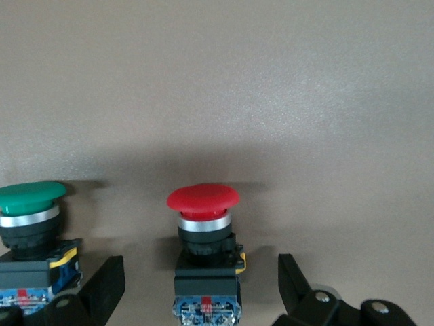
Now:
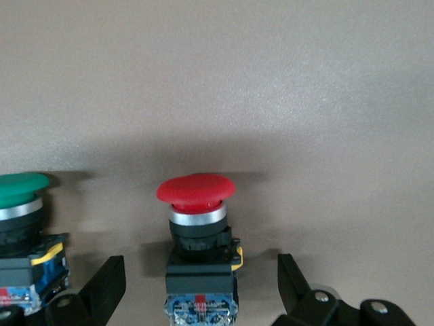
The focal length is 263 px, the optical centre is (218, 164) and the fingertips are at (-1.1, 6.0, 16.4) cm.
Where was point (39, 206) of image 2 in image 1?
[56, 213]
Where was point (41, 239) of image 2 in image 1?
[57, 244]
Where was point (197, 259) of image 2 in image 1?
[204, 263]
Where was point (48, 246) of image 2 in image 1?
[64, 251]
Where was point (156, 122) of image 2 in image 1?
[166, 136]
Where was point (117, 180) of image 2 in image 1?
[129, 189]
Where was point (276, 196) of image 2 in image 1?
[277, 205]
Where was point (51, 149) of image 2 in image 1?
[68, 159]
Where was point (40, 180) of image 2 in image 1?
[57, 189]
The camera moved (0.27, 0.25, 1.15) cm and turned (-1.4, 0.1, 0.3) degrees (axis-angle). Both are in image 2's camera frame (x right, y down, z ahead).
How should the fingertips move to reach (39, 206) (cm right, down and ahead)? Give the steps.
Match in image 1: (56, 213)
Lens distortion: small
Corrected for the turn = (56, 213) rotated by (1.4, -0.1, -0.3) degrees = (56, 207)
Parallax in x = 56 - 39 = 17 px
Pixels from centre = 56 - 218 = -162 px
Depth = (focal length * move right - pixels from centre * move ahead) / parallax = (263 * 0.27 - (-162) * 1.15) / 17 = (71.01 - (-186.3)) / 17 = 257.31 / 17 = 15.1 cm
Right of the camera = (x - centre x) * depth / focal length = (39 - 218) * 15.1 / 263 = -10.3 cm
Down from the camera = (y - centre y) * depth / focal length = (206 - 164) * 15.1 / 263 = 2.4 cm
From the fingertips = (right, down, depth) - fingertips = (-10.3, 2.4, 15.1) - (-1.1, 6.0, 16.4) = (-9.2, -3.6, -1.3) cm
Between the fingers? no
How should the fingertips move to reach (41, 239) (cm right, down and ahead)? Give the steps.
Match in image 1: (57, 244)
Lens distortion: small
Corrected for the turn = (57, 244) rotated by (1.4, -0.1, -0.3) degrees = (58, 238)
Parallax in x = 58 - 41 = 17 px
Pixels from centre = 58 - 218 = -160 px
Depth = (focal length * move right - pixels from centre * move ahead) / parallax = (263 * 0.27 - (-160) * 1.15) / 17 = (71.01 - (-184)) / 17 = 255.01 / 17 = 15.0 cm
Right of the camera = (x - centre x) * depth / focal length = (41 - 218) * 15.0 / 263 = -10.1 cm
Down from the camera = (y - centre y) * depth / focal length = (239 - 164) * 15.0 / 263 = 4.3 cm
From the fingertips = (right, down, depth) - fingertips = (-10.1, 4.3, 15.0) - (-1.1, 6.0, 16.4) = (-9.0, -1.7, -1.4) cm
Between the fingers? no
